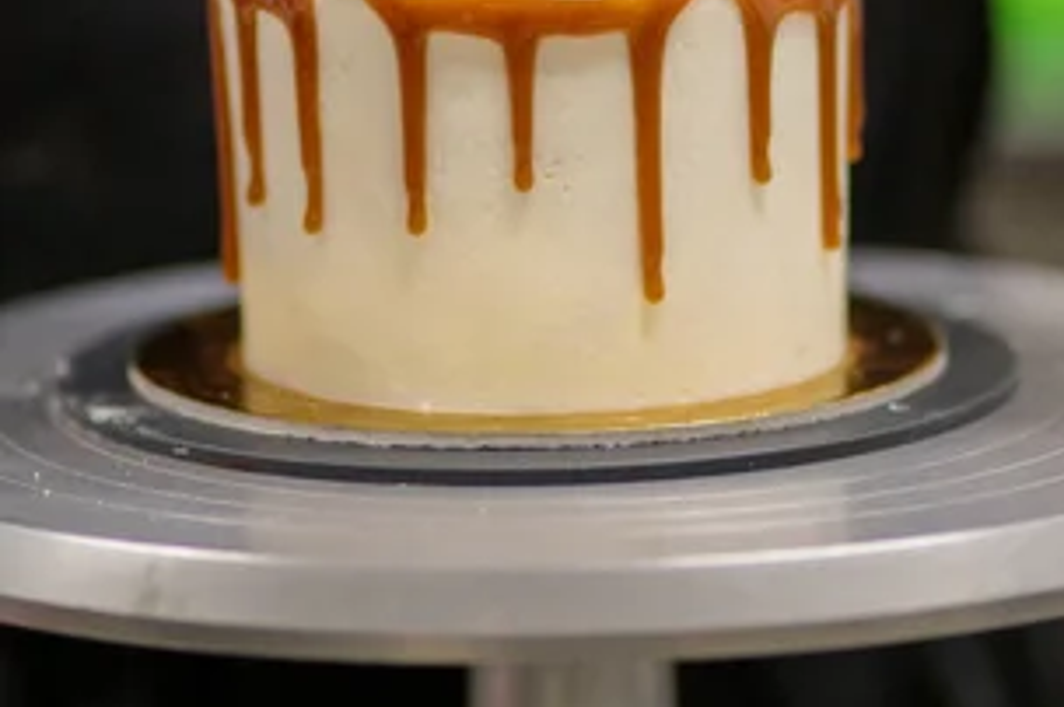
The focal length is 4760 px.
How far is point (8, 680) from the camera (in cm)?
129.7
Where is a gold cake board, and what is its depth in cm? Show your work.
Location: (250, 397)
Edges: (145, 390), (936, 376)
Span in pixels = √((936 - 145)² + (390 - 376)²) = 791 px
Physical span ≈ 17.7 cm
Distance from the camera = focal length × physical span / span in pixels = 4760 × 17.7 / 791 = 106.5 cm
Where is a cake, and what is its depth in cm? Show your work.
Location: (540, 120)
Edges: (211, 22), (841, 211)
Span in pixels = √((841 - 211)² + (211 - 22)²) = 658 px
Physical span ≈ 14.2 cm
Distance from the camera = focal length × physical span / span in pixels = 4760 × 14.2 / 658 = 102.7 cm
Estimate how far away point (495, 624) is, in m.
0.894
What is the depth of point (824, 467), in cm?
97.5
